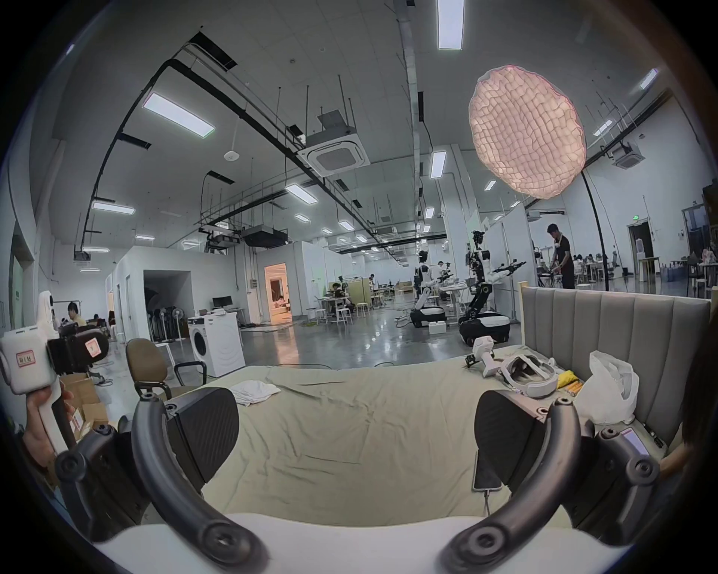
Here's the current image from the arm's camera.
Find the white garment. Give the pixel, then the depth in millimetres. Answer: (x=255, y=390), 931 mm
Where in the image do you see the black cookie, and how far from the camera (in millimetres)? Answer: I don't see a black cookie.
